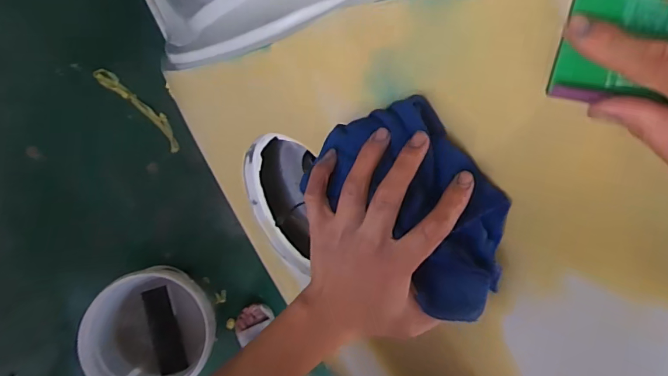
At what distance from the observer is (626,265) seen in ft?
1.015

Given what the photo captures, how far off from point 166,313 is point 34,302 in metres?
0.412

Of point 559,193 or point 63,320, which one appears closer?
point 559,193

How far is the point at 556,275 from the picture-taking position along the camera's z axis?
1.107 ft

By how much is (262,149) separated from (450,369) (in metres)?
0.315

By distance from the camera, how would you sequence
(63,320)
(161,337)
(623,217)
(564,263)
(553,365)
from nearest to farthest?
(623,217) → (564,263) → (553,365) → (161,337) → (63,320)

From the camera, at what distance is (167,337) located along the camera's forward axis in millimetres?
1154

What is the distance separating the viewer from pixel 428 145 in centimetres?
33.0

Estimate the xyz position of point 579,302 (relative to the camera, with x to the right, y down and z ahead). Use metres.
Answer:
(0.190, 0.088, 0.336)

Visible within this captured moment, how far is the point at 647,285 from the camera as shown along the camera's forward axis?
1.007ft

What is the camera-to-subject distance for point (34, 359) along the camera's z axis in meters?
1.242

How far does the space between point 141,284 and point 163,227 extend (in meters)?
0.682

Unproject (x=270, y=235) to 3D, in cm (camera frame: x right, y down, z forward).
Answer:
(-8.5, 6.3, 57.6)

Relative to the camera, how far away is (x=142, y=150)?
5.189 ft

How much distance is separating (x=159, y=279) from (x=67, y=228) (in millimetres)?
714

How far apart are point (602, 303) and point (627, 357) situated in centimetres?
4.9

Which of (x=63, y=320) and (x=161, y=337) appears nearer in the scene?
(x=161, y=337)

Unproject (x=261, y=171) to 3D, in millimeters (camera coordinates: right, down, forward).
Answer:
(-91, -21, 544)

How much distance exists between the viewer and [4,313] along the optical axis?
1210mm

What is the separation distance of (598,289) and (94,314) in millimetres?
1019

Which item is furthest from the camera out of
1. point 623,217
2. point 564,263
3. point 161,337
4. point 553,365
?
point 161,337

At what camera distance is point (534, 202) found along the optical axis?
328mm
